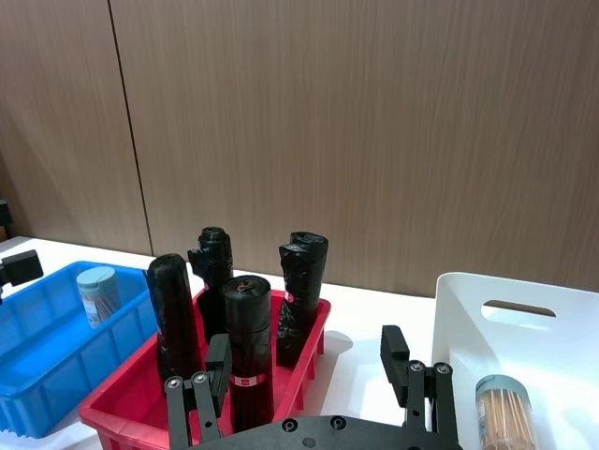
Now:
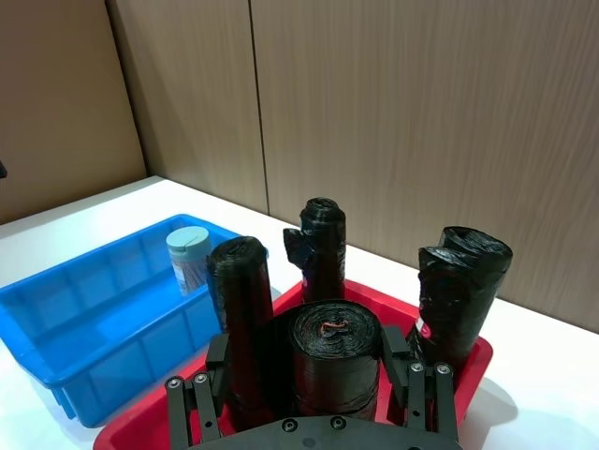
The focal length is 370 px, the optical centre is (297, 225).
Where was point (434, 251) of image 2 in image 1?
[287, 246]
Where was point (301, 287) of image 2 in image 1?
[204, 291]
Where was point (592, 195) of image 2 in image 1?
[372, 208]
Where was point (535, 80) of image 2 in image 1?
[331, 143]
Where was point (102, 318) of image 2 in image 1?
[14, 363]
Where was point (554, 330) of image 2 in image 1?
[370, 296]
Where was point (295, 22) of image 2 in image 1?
[166, 102]
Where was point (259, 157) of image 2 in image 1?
[140, 207]
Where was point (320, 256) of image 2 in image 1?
[216, 265]
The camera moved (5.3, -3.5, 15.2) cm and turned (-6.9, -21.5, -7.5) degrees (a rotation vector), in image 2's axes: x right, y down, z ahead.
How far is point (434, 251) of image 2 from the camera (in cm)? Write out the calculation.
In image 1: (287, 246)
Lens distortion: small
With the camera's turn undone = (287, 246) rotated by (6.9, 21.5, 7.5) degrees = (431, 209)
Shift in y = 209 - 251 = -42 px
Pixels from centre = 209 - 225 = -16 px
Depth = (focal length * move down - pixels from centre * move ahead) / shift = (370 * (-3.5) - (-16) * 15.2) / (-42) = (-1295 - (-243.2)) / (-42) = -1051.8 / (-42) = 25.0 cm
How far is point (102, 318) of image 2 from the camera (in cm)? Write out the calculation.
In image 1: (14, 363)
Lens distortion: small
With the camera's turn undone = (14, 363) rotated by (6.9, 21.5, 7.5) degrees = (187, 272)
Shift in x = 187 - 102 = 85 px
Pixels from centre = 187 - 297 = -110 px
Depth = (focal length * move right - pixels from centre * move ahead) / shift = (370 * 5.3 - (-110) * 15.2) / 85 = (1961 - (-1672)) / 85 = 3633 / 85 = 42.7 cm
